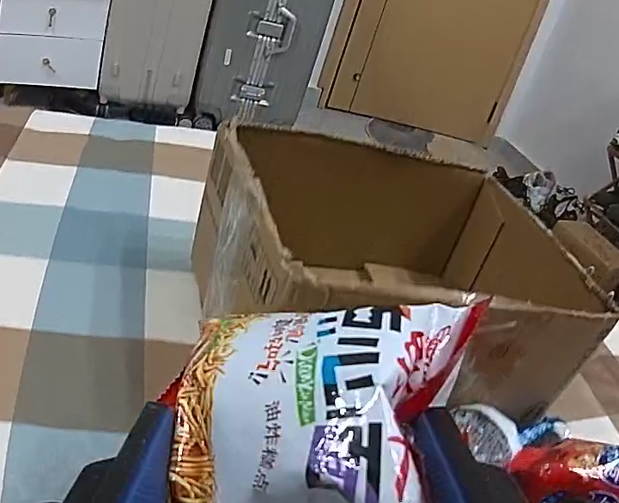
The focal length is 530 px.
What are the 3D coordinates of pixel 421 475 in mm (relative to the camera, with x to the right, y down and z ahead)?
(23, 45, 99)

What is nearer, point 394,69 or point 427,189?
point 427,189

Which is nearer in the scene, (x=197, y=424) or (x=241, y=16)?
(x=197, y=424)

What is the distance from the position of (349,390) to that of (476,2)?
322.9 centimetres

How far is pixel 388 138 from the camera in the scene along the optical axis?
8.985ft

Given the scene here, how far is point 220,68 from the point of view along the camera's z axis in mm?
1782

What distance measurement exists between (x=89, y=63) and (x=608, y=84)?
2543 millimetres

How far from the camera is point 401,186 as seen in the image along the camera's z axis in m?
0.442

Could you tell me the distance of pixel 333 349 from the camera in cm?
11.5

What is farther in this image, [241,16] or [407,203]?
[241,16]

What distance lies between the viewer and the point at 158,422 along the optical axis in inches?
4.07

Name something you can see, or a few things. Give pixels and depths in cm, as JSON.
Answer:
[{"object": "white noodle-snack bag", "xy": [311, 429], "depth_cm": 10.4}, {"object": "open cardboard box", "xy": [397, 223], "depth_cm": 46.2}]

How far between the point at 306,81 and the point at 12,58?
3.605ft

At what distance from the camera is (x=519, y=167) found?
10.141ft

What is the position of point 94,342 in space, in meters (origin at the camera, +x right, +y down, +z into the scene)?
(-0.144, 0.060, 0.331)

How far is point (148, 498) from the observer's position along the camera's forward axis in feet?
0.289

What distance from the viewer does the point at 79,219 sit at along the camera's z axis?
436 millimetres

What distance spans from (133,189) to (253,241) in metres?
0.274
